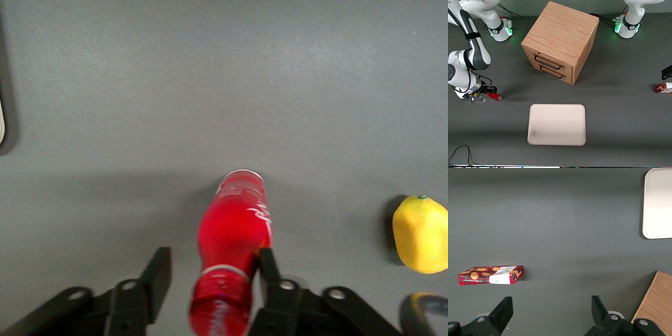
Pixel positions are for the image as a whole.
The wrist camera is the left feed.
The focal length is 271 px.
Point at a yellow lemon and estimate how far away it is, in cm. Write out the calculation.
Position in the image: (420, 233)
Endpoints: (419, 196), (419, 272)
Size in the image = 272 - 196 = 76 px
True size ≈ 7.8 cm
Depth = focal length · true size / size in the image = 271 · 7.8 / 76 = 27.8 cm
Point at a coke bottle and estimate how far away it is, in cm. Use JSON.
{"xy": [235, 246], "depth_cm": 14.3}
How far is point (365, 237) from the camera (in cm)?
30.8
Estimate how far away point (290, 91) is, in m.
0.282
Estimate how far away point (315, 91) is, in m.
0.281
